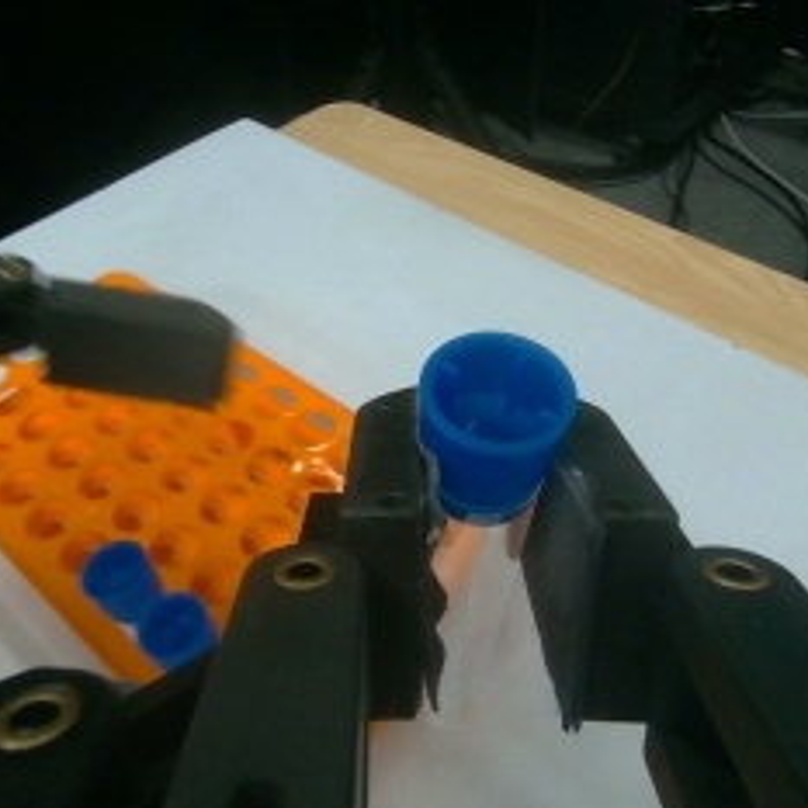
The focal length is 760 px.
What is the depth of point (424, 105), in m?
1.56
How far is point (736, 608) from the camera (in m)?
0.07
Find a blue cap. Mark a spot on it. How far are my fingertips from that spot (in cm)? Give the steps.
Where the fingertips would meet: pixel (460, 459), depth: about 11.2 cm
Blue cap: pixel (497, 390), depth: about 8.5 cm
Ahead = object depth - fingertip depth = 8.5 - 11.2 = -2.7 cm
Right of the fingertips: about 0.2 cm
Down from the fingertips: about -0.9 cm
Distance = sqrt(ahead^2 + right^2 + down^2) = sqrt((-2.7)^2 + 0.2^2 + (-0.9)^2) = 2.9 cm
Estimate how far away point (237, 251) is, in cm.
46.0
